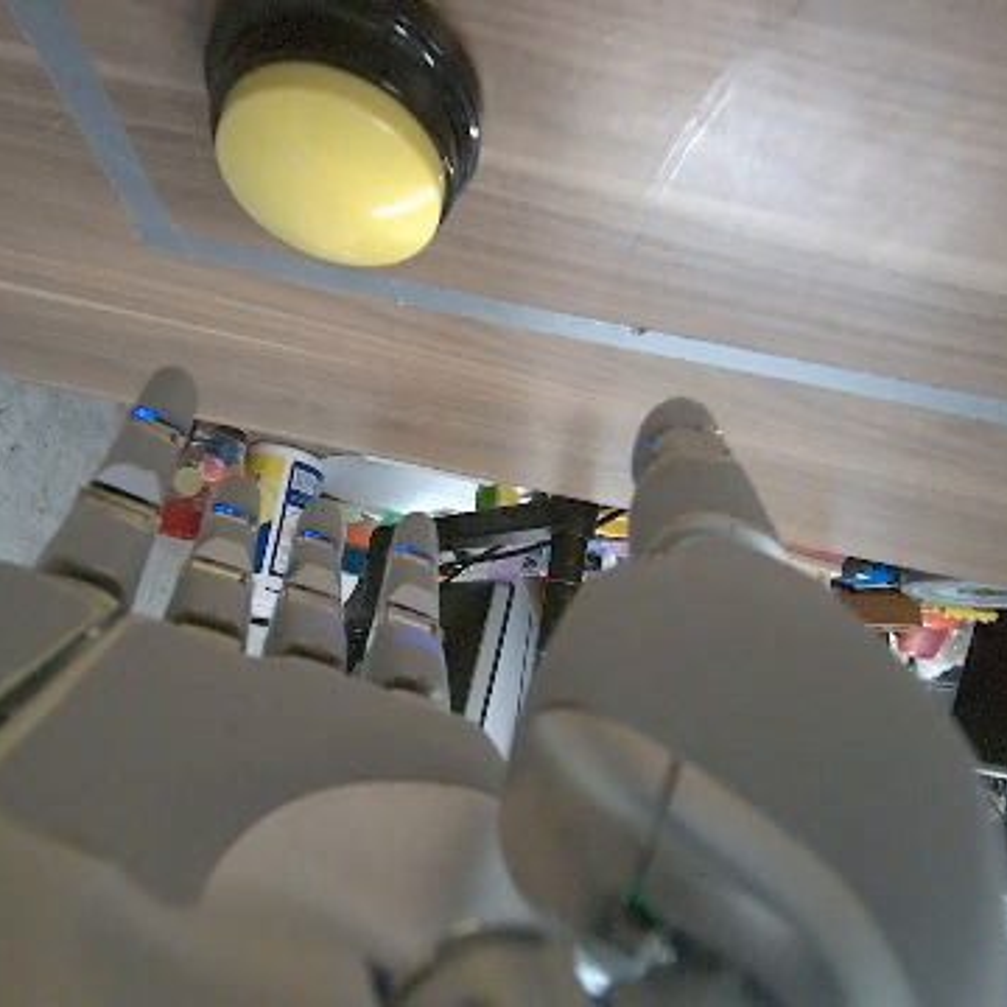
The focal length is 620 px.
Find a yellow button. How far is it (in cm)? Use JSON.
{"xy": [323, 149], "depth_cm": 17.6}
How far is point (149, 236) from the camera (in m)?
0.294
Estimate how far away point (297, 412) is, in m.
0.474
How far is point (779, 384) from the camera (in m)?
0.310
